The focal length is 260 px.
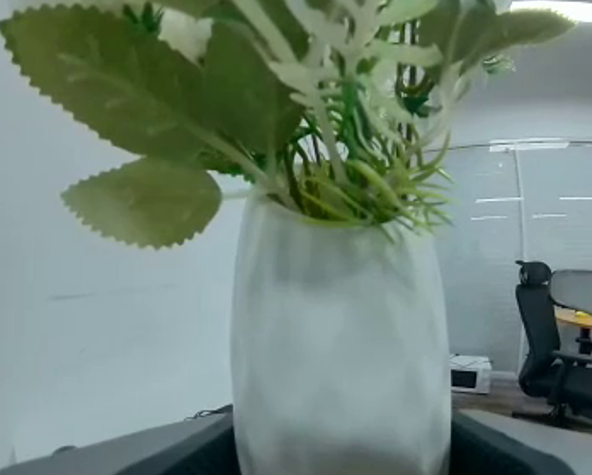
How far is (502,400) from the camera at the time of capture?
1.524 meters

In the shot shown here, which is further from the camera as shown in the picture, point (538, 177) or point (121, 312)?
point (538, 177)

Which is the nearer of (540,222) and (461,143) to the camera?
(540,222)

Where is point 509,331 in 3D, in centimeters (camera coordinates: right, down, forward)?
(220.4, 92.2, 196.9)

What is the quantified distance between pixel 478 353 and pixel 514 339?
420 millimetres

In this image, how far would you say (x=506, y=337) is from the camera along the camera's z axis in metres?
1.976

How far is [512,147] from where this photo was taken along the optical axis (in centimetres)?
221.3

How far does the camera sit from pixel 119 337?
66.7cm

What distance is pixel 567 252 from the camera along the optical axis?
1.745 meters

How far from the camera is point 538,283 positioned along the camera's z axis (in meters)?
1.282

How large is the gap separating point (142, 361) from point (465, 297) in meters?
2.808

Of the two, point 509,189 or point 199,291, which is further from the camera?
point 509,189

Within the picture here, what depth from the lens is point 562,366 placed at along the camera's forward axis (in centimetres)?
85.5

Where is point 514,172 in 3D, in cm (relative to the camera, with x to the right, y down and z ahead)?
(230.5, -81.0, 217.9)

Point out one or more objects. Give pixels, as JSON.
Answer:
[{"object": "frosted white vase", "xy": [339, 428]}, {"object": "flowers", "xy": [313, 51]}]

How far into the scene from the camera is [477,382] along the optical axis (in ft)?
5.730

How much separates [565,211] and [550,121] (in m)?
1.094

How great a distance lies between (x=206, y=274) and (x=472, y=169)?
2875 millimetres
